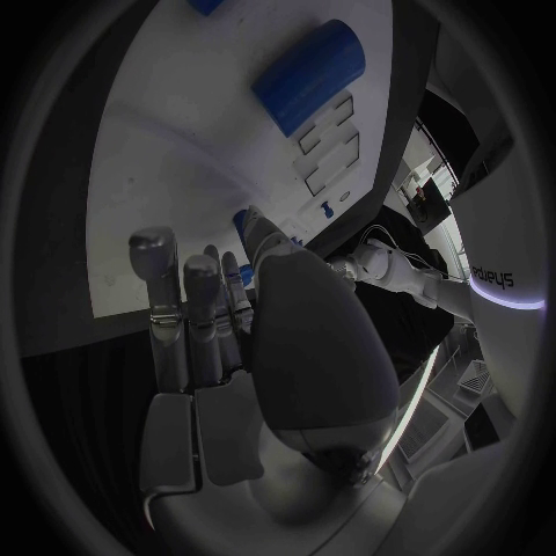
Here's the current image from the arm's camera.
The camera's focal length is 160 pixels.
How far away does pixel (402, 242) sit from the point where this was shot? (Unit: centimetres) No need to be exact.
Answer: 110 cm.
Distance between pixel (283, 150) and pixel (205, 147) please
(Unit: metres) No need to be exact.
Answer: 0.07 m.
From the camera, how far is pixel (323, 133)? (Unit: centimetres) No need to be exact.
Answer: 10 cm.
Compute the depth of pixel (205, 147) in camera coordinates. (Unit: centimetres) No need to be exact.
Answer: 8 cm.
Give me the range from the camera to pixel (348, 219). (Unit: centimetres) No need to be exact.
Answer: 40 cm.
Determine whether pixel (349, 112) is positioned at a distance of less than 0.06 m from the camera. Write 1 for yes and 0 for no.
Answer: 0
